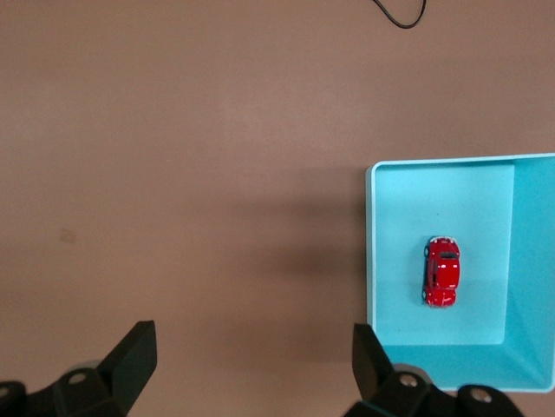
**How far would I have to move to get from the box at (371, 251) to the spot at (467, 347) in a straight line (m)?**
Approximately 0.266 m.

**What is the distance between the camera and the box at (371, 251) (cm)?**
Approximately 44.7 cm.

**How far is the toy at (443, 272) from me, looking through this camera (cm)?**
Approximately 49.3 cm.

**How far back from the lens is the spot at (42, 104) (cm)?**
Approximately 54.2 cm.

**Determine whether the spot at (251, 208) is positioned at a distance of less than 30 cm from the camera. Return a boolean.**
False

